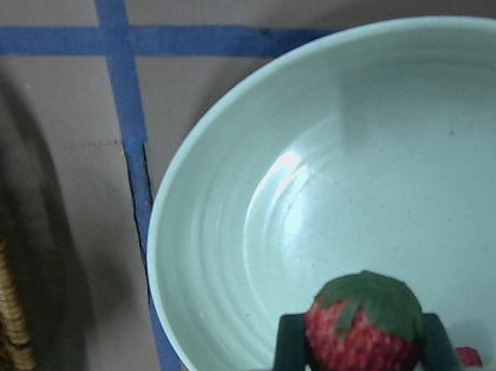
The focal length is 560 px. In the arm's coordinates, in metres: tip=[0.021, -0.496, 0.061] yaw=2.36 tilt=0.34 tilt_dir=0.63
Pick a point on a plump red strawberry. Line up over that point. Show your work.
Plump red strawberry: at (363, 322)
Going straight down, the gripper lands at: (361, 343)
Gap right in the image ≈ 0.000 m
Gap up in the image ≈ 0.021 m
Image right, in the arm's axes = (cos(yaw), sin(yaw)) = (cos(2.36), sin(2.36)) = (-0.710, 0.704)
Image up, in the arm's axes = (-sin(yaw), cos(yaw)) = (-0.704, -0.710)
Move = gap right × image right + gap up × image up = 0.000 × (-0.710, 0.704) + 0.021 × (-0.704, -0.710) = (-0.015, -0.015) m
New position = tip + move = (0.021, -0.496) + (-0.015, -0.015) = (0.006, -0.511) m
Distance to move = √((-0.015)² + (-0.015)²) = 0.021 m
Lined up already (within 0.02 m)? 0.021 ≥ 0.02, so no
